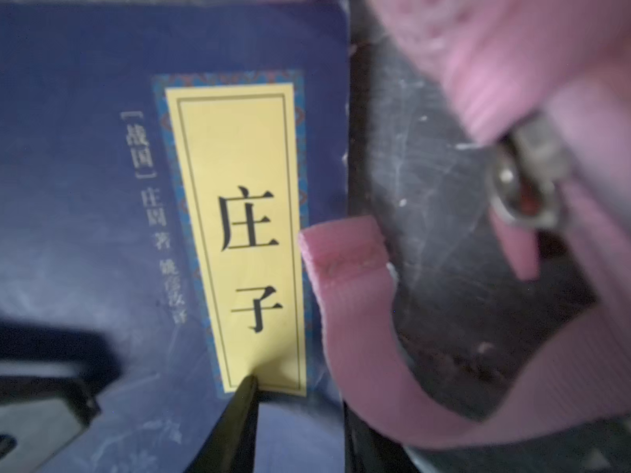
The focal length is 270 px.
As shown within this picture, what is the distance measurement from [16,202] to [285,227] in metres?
0.068

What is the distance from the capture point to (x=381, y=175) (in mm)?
71

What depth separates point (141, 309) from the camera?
81 millimetres

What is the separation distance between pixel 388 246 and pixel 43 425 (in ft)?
0.361

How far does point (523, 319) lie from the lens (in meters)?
0.062

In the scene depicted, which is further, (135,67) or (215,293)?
(215,293)

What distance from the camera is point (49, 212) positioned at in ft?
0.219

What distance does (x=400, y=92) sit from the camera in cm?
6.3

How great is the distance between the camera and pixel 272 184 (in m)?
0.069

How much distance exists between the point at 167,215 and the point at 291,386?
0.068 meters

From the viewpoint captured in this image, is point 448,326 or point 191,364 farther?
point 191,364

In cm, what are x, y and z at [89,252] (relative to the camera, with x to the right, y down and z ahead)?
(-6.3, 0.4, 7.2)

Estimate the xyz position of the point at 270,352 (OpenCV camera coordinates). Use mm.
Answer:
(-15, 36, 89)

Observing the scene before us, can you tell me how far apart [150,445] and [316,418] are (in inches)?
2.69

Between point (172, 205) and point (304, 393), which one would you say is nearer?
point (172, 205)

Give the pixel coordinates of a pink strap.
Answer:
(350, 311)

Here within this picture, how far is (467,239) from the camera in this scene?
0.064 meters

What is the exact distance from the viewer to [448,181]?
6.2cm
